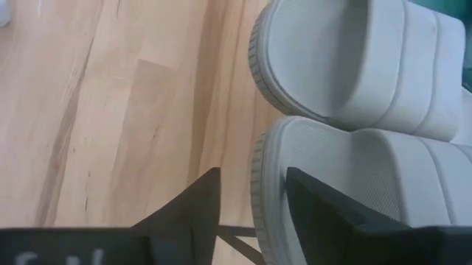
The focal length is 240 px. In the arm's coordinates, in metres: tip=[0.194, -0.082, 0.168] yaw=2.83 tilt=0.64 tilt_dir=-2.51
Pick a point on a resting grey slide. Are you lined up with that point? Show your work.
Resting grey slide: pixel (356, 59)
Going straight down, the gripper lands at: (257, 175)
Gap right in the picture ≈ 0.069 m
Gap up in the picture ≈ 0.070 m
Picture right, in the arm's axes = (cos(yaw), sin(yaw)) = (cos(2.83), sin(2.83)) = (-0.952, 0.307)
Picture up, in the arm's axes = (-sin(yaw), cos(yaw)) = (-0.307, -0.952)
Move = gap right · picture right + gap up · picture up = 0.069 · (-0.952, 0.307) + 0.070 · (-0.307, -0.952) = (-0.087, -0.045) m
Target = tip + move = (0.194, -0.082) + (-0.087, -0.045) = (0.107, -0.127) m
Length of the move = √((-0.087)² + (-0.045)²) = 0.098 m
Lined up (within 0.02 m)? 0.098 ≥ 0.02, so no
